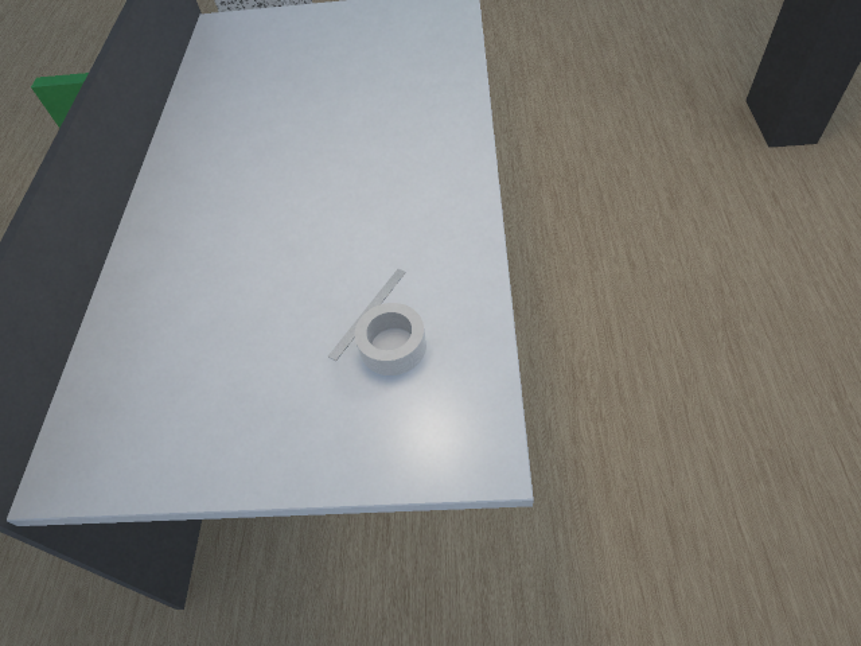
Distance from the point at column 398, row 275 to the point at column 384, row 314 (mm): 126
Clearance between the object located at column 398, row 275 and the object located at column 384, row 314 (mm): 12
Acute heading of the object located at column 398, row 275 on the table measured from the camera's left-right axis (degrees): 58
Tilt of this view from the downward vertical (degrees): 35
